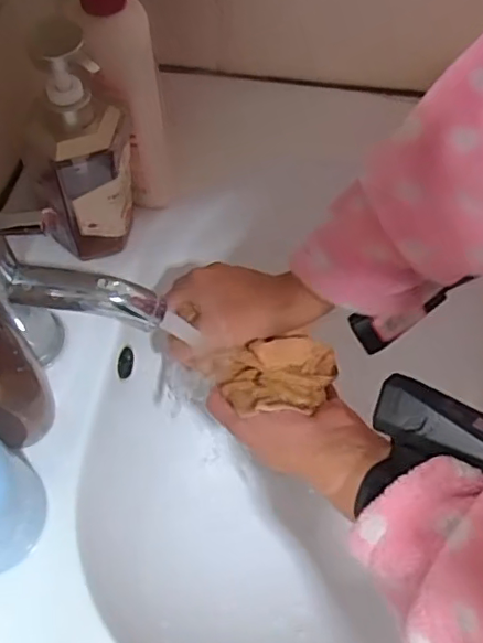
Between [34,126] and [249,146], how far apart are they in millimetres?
269

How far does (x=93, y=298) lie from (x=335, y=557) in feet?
1.016

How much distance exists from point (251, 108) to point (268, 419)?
0.343m

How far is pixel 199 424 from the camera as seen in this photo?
2.069ft

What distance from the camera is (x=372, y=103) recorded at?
62.3cm

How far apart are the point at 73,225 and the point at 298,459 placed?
247 mm

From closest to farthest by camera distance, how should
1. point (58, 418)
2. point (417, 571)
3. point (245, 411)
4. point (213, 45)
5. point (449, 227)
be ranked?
point (417, 571), point (449, 227), point (245, 411), point (58, 418), point (213, 45)

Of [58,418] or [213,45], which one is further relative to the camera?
[213,45]

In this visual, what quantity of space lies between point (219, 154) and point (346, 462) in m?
0.371

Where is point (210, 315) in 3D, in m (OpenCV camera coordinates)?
(-0.024, -0.005, 0.464)

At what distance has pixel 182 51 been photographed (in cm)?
61.2

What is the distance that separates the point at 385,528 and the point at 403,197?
19.0cm

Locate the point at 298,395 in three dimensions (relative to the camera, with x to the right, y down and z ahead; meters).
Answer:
(0.039, 0.050, 0.450)

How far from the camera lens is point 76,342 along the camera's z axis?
51.8cm

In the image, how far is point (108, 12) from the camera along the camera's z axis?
0.403 meters

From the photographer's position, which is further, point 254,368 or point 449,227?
point 254,368

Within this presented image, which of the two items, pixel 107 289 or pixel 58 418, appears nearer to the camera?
pixel 107 289

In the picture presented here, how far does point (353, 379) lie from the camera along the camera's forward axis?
0.563 meters

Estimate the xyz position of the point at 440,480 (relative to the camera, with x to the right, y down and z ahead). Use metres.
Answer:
(0.102, 0.080, 0.346)

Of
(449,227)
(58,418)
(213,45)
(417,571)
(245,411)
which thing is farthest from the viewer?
(213,45)

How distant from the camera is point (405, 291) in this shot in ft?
1.403

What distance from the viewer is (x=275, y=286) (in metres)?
0.464

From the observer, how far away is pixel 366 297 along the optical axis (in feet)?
1.390
